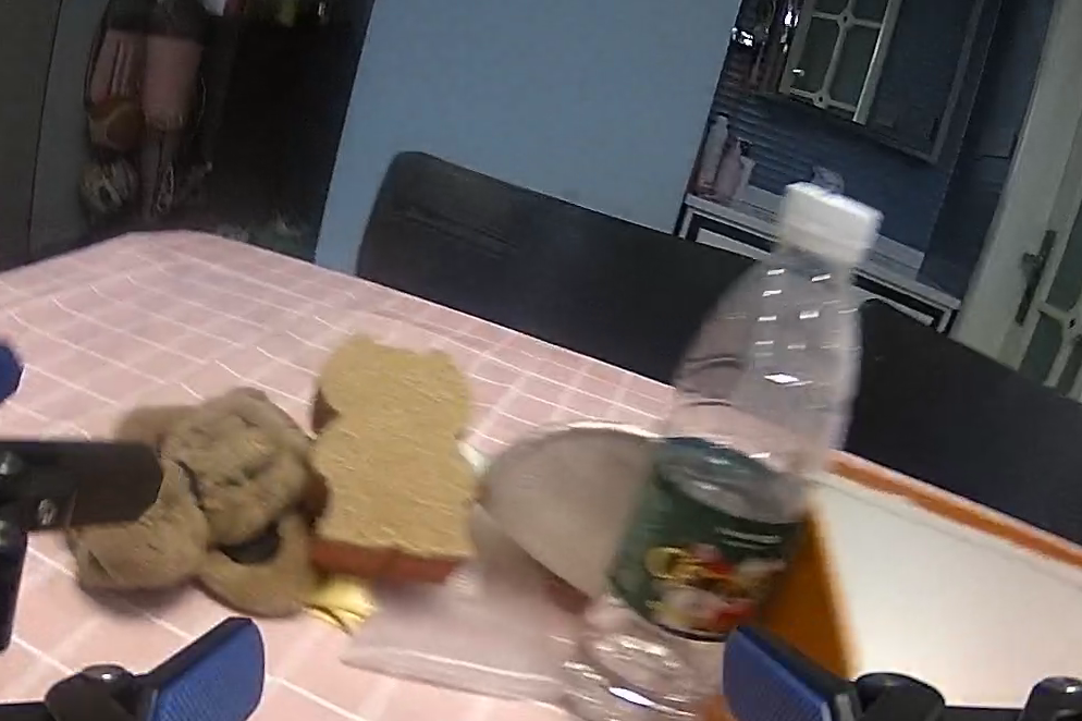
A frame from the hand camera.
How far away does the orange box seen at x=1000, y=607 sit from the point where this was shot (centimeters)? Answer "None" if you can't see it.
34.8 cm from the camera.
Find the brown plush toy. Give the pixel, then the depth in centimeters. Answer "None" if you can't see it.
x=217, y=509, 32.9 cm
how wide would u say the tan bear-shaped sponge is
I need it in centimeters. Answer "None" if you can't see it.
Looks like 7.1 cm.
